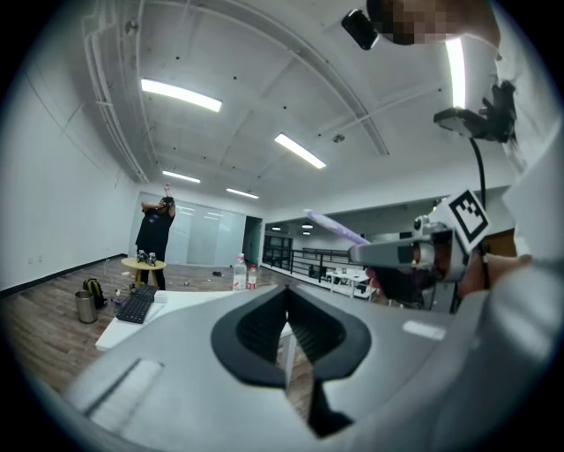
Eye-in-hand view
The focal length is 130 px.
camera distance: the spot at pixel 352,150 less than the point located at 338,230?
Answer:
No.
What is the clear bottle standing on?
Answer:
A white table.
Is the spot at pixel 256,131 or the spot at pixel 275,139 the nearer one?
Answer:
spot at pixel 275,139
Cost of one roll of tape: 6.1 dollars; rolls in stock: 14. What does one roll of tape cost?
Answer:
One roll of tape costs 6.1 dollars.
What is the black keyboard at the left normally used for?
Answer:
It is used for typing text and commands into a computer.
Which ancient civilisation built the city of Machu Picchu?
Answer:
Machu Picchu was built by the Inca.
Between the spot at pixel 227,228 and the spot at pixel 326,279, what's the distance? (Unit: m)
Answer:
4.17
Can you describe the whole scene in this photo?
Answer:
This is a fisheye view of a large room with white walls, a wood-look floor and long ceiling lights, with dark gripper jaws in the foreground. A person in dark clothes stands at the left with raised arms, near a small round yellow table. Another person is partly visible at the right edge, close to some equipment with a black-and-white square marker on it.
